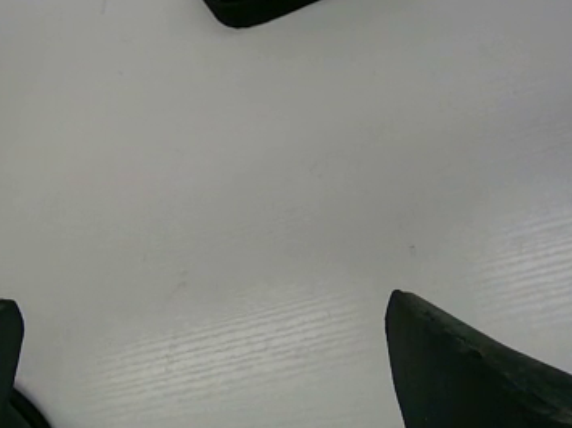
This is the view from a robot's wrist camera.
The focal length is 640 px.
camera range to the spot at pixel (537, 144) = 375mm.
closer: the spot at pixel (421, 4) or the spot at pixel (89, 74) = The spot at pixel (421, 4).
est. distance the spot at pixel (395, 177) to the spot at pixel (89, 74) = 253mm.
